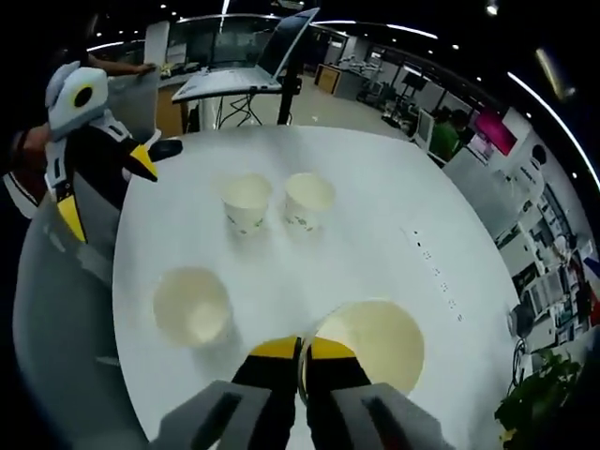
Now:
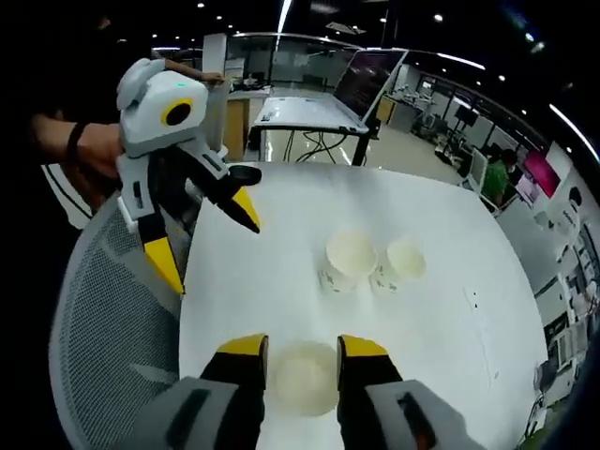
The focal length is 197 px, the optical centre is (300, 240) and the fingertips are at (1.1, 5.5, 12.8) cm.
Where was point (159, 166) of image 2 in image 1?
[80, 145]
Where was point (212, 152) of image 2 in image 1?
[117, 123]
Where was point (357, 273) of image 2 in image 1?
[252, 206]
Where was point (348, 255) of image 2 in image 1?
[243, 192]
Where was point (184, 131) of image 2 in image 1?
[92, 111]
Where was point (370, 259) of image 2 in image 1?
[266, 192]
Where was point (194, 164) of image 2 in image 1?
[103, 137]
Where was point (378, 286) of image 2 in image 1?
[289, 224]
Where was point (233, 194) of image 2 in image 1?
[131, 151]
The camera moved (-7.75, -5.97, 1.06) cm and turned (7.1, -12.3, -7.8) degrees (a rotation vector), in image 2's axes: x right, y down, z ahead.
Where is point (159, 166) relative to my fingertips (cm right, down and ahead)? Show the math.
Match in image 1: (80, 145)
Lens distortion: too large to triangulate
Depth ≈ 15.5 cm
Right of the camera ≈ -14.6 cm
Down from the camera ≈ -7.7 cm
Offset = (right, down, depth) − fingertips = (-14.6, -7.7, 15.5) − (1.1, 5.5, 12.8) = (-15.7, -13.2, 2.7) cm
If I closed now, would that point be between the fingertips? no
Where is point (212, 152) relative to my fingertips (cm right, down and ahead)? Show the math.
Match in image 1: (117, 123)
Lens distortion: too large to triangulate
Depth ≈ 17.9 cm
Right of the camera ≈ -9.4 cm
Down from the camera ≈ -9.3 cm
Offset = (right, down, depth) − fingertips = (-9.4, -9.3, 17.9) − (1.1, 5.5, 12.8) = (-10.5, -14.8, 5.1) cm
If I closed now, would that point be between the fingertips? no
